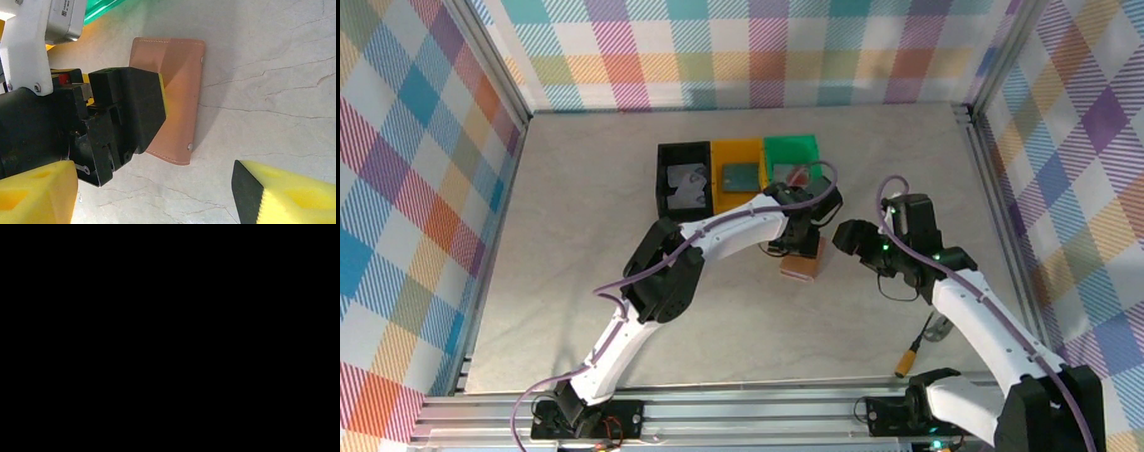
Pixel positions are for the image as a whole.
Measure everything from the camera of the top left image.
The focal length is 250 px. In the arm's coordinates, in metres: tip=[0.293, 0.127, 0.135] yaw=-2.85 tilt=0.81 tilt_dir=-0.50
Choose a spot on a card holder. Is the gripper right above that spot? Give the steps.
Card holder: at (179, 90)
Spot straight below the gripper: (250, 134)
Offset right in the picture ≈ -0.049 m
Offset up in the picture ≈ 0.035 m
Picture right, in the arm's axes = (cos(yaw), sin(yaw)) = (cos(-2.85), sin(-2.85)) = (-0.958, -0.287)
Picture up, in the arm's axes = (-sin(yaw), cos(yaw)) = (0.287, -0.958)
Move = offset right × picture right + offset up × picture up = -0.049 × (-0.958, -0.287) + 0.035 × (0.287, -0.958) = (0.057, -0.019) m
New position = tip + move = (0.293, 0.127) + (0.057, -0.019) = (0.350, 0.108) m
Distance to move = √(0.057² + (-0.019)²) = 0.060 m
Lined up (within 0.02 m)? 0.060 ≥ 0.02, so no
